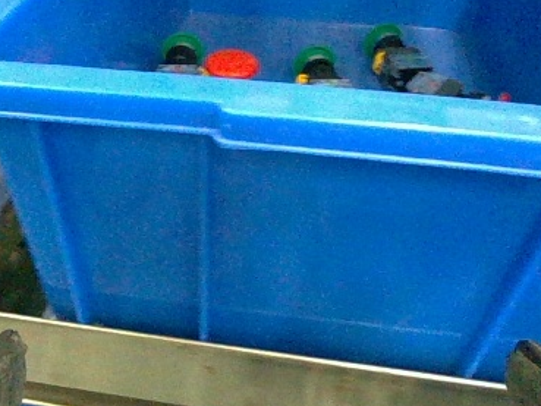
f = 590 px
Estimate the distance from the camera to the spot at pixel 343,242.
0.244 meters
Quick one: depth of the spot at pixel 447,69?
0.589 meters
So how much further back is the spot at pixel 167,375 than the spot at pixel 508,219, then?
0.054 meters
